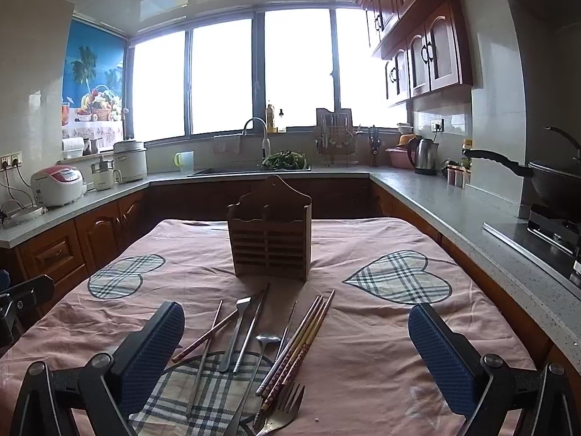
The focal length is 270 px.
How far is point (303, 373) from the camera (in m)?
0.28
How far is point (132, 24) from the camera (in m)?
1.66
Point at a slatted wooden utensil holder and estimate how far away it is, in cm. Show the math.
Location: (271, 247)
Opposite edges: (268, 276), (270, 177)
Apparent span = √((270 - 268)² + (276 - 177)²) = 99 px
True span ≈ 19.0 cm
Distance from the camera = focal length · true span / apparent span = 270 · 19.0 / 99 = 51.8 cm
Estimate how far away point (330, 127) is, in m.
1.80
